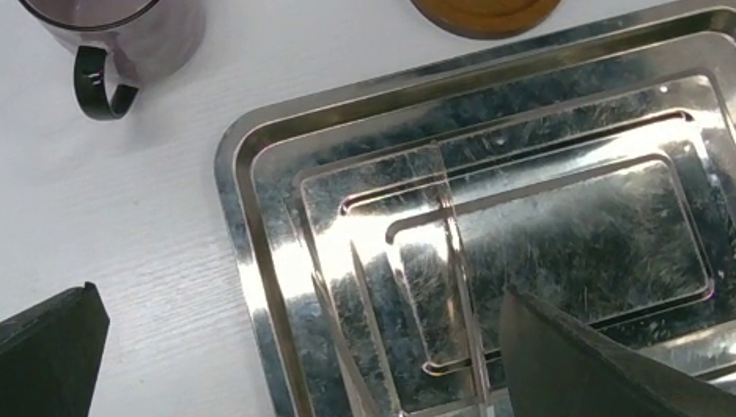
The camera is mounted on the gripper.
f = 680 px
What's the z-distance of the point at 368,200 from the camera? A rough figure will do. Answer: 16 in
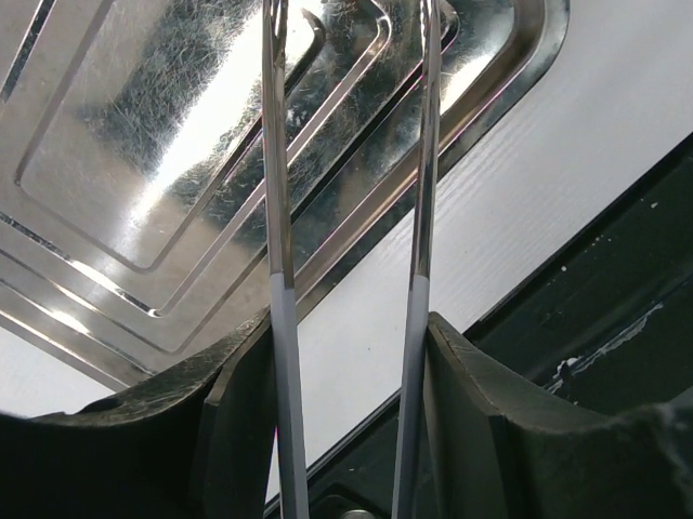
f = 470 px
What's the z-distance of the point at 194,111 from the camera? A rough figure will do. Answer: 9 in
